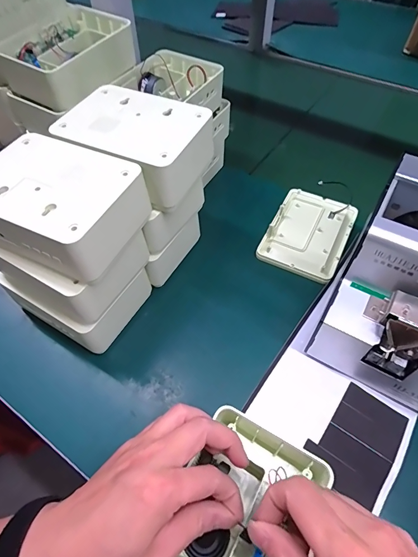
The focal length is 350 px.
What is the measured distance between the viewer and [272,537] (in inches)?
8.59

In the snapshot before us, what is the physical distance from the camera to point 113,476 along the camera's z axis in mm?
241

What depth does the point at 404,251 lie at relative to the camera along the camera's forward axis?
283mm

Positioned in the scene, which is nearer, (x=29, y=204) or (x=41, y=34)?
(x=29, y=204)

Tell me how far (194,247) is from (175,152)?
0.560ft

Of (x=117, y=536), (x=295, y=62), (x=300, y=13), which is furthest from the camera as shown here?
(x=300, y=13)

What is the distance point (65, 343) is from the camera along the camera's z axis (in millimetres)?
394

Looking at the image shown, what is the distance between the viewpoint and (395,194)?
34.0 cm

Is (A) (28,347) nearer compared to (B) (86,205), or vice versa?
(B) (86,205)

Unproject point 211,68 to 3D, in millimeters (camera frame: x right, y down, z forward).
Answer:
(3, -278, 454)

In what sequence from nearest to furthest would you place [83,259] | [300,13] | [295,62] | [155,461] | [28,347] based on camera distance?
[155,461] < [83,259] < [28,347] < [295,62] < [300,13]

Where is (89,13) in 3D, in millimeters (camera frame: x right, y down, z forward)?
(-157, -348, 446)

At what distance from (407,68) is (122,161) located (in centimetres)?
77.2

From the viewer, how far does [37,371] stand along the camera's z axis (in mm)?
382

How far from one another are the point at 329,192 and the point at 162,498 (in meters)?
0.433

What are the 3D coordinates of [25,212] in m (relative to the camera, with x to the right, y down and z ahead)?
(-0.146, -0.052, 0.272)

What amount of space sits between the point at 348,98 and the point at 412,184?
0.529 m

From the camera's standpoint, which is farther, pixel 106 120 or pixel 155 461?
pixel 106 120

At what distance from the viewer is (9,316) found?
41.6 cm

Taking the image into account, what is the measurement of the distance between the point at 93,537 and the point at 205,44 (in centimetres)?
103.2

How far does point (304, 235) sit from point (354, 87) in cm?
48.4

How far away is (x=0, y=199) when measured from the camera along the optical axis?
11.21 inches

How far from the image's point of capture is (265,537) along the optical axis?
220 mm
